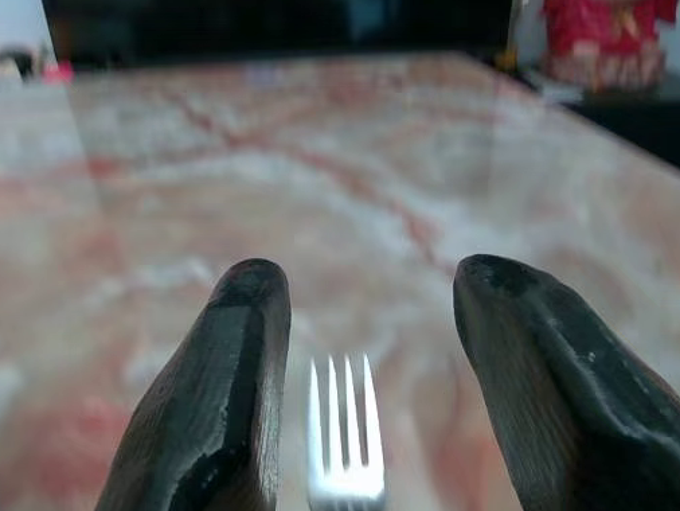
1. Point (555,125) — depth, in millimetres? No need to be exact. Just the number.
465
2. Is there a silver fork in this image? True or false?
true
